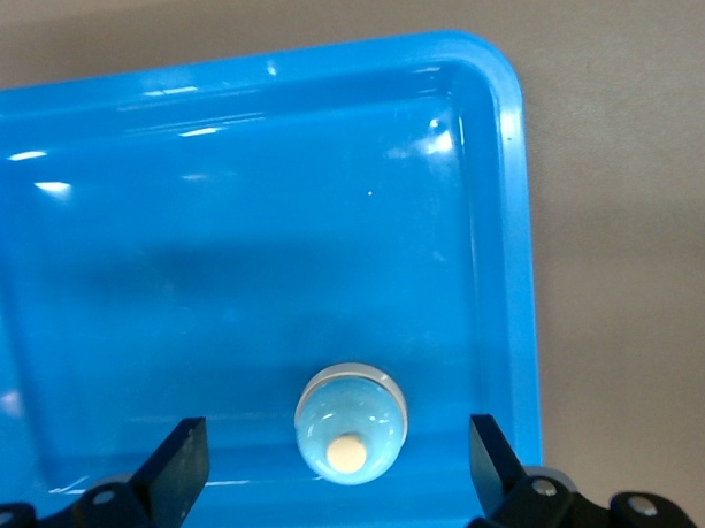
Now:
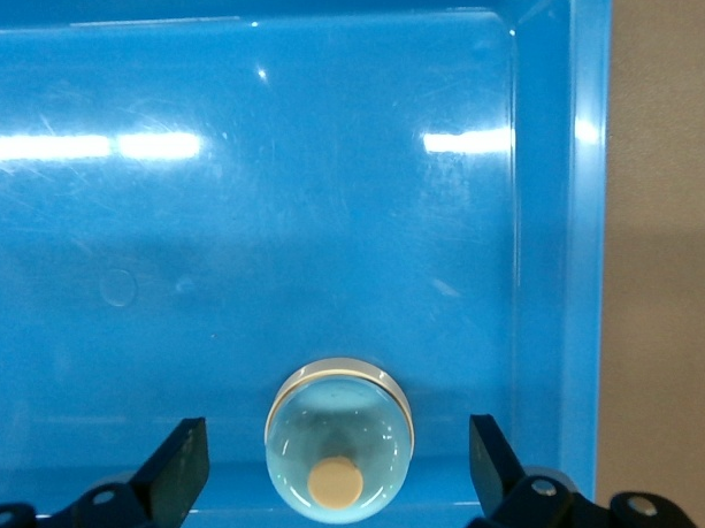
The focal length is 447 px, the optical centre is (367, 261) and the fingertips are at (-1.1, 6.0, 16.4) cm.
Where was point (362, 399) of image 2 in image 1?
[365, 394]
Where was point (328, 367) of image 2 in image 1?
[339, 370]
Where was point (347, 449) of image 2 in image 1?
[355, 429]
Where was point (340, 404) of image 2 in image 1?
[348, 398]
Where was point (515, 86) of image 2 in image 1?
[462, 127]
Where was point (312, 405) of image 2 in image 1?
[328, 399]
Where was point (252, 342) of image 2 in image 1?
[283, 344]
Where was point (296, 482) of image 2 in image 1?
[318, 455]
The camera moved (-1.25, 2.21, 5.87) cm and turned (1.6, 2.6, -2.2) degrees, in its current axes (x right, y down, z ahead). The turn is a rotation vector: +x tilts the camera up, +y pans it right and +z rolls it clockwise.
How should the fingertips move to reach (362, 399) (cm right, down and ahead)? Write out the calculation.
Match in image 1: (365, 394)
Lens distortion: small
Corrected for the turn = (365, 394) rotated by (-1.6, -2.6, 2.2) degrees = (339, 407)
Disparity in x = 339 - 362 = -23 px
Pixels from centre = 339 - 367 = -28 px
Depth = (focal length * move right - pixels from centre * move ahead) / disparity = (447 * (-1.25) - (-28) * 5.87) / (-23) = (-558.75 - (-164.36)) / (-23) = -394.39 / (-23) = 17.1 cm
Right of the camera = (x - centre x) * depth / focal length = (362 - 367) * 17.1 / 447 = -0.2 cm
Down from the camera = (y - centre y) * depth / focal length = (399 - 261) * 17.1 / 447 = 5.3 cm
Offset = (right, down, depth) - fingertips = (-0.2, 5.3, 17.1) - (-1.1, 6.0, 16.4) = (0.9, -0.7, 0.7) cm
If I closed now, would that point be between the fingertips? maybe
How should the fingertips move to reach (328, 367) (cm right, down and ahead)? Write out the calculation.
Match in image 1: (339, 370)
Lens distortion: small
Corrected for the turn = (339, 370) rotated by (-1.6, -2.6, 2.2) degrees = (314, 382)
Disparity in y = 382 - 367 = 15 px
Pixels from centre = 382 - 261 = 121 px
Depth = (focal length * move down - pixels from centre * move ahead) / disparity = (447 * 2.21 - 121 * 5.87) / 15 = (987.87 - 710.27) / 15 = 277.6 / 15 = 18.5 cm
Right of the camera = (x - centre x) * depth / focal length = (328 - 367) * 18.5 / 447 = -1.6 cm
Down from the camera = (y - centre y) * depth / focal length = (367 - 261) * 18.5 / 447 = 4.4 cm
Offset = (right, down, depth) - fingertips = (-1.6, 4.4, 18.5) - (-1.1, 6.0, 16.4) = (-0.5, -1.6, 2.1) cm
If I closed now, would that point be between the fingertips? no
